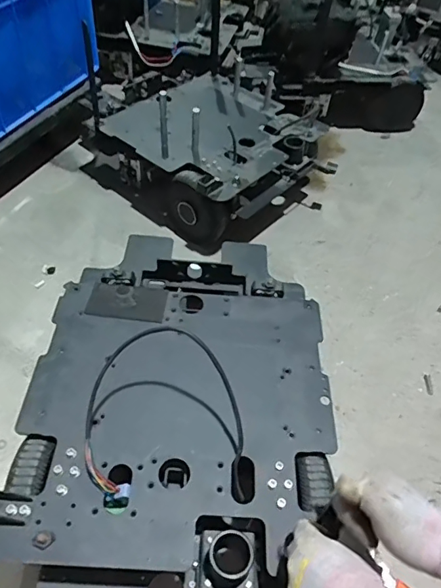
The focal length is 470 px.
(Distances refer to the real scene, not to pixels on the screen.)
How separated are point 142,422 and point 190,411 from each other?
0.219 feet

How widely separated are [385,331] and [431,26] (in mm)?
1066

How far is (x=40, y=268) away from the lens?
98.9cm

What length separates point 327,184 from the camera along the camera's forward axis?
1214 mm

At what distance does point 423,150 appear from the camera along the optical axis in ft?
4.490

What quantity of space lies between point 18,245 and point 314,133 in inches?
28.11

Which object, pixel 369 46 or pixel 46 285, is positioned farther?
pixel 369 46

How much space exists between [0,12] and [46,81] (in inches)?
9.36

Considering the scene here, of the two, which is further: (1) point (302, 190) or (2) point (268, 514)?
(1) point (302, 190)

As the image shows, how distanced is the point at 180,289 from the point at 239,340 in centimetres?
15.7

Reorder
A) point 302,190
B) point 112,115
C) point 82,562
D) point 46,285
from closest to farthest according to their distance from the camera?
point 82,562
point 46,285
point 112,115
point 302,190

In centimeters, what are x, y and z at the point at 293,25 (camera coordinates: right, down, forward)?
(18.0, -66.2, 114.5)

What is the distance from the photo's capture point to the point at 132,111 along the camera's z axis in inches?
42.65

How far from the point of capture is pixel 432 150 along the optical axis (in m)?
1.367

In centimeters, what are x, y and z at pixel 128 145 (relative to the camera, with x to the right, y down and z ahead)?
(-20.0, -32.5, 101.6)

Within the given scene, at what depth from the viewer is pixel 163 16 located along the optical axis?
1.385 m

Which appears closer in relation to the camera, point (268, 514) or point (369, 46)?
point (268, 514)

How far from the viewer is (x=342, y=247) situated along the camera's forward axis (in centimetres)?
110.4

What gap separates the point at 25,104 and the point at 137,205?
0.352 m

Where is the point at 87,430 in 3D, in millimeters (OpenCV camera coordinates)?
(-168, 173, 588)

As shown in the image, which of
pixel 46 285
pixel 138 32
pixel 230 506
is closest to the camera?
pixel 230 506

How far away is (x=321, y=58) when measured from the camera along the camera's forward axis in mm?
1175

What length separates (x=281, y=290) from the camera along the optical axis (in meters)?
0.798
